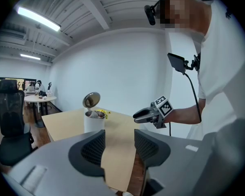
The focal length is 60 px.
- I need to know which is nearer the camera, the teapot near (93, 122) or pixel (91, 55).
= teapot near (93, 122)
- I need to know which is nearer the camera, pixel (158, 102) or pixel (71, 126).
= pixel (158, 102)
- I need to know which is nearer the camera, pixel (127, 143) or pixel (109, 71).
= pixel (127, 143)
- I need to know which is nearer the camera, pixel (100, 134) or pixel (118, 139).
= pixel (100, 134)
